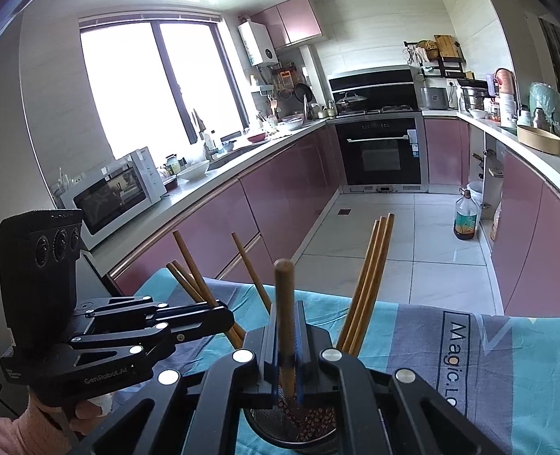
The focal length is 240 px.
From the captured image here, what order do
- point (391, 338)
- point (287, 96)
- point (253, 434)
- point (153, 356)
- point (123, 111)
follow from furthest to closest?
point (287, 96) > point (123, 111) > point (391, 338) > point (253, 434) > point (153, 356)

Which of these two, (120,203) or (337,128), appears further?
(337,128)

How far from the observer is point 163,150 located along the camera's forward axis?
146.1 centimetres

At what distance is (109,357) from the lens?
0.281 feet

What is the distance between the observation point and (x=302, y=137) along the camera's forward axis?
67.87 inches

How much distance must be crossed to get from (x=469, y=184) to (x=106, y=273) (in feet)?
7.066

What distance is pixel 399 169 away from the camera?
1.991 metres

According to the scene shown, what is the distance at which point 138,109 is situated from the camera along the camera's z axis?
124.5 centimetres

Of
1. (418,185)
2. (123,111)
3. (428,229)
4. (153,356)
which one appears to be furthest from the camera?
(418,185)

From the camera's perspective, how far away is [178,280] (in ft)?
0.554

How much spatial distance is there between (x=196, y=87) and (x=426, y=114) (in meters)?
1.924

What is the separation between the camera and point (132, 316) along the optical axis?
144 mm

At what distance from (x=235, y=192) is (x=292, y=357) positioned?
3.462 feet

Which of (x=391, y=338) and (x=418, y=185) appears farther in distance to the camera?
(x=418, y=185)

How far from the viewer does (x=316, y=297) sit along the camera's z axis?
33.8 cm

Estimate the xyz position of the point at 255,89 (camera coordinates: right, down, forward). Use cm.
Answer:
(-23.7, -132.8, 200.7)

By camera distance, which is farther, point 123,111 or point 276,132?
point 276,132

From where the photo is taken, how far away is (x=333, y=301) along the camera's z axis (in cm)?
32.0

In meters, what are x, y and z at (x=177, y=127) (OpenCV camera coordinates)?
(-0.760, -0.760, 1.548)

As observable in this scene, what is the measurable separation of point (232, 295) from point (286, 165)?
1248 millimetres

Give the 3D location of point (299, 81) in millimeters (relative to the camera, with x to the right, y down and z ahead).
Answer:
(210, -1691, 2372)

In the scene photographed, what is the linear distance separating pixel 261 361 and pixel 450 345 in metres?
0.254

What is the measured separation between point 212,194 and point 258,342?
94.5 centimetres
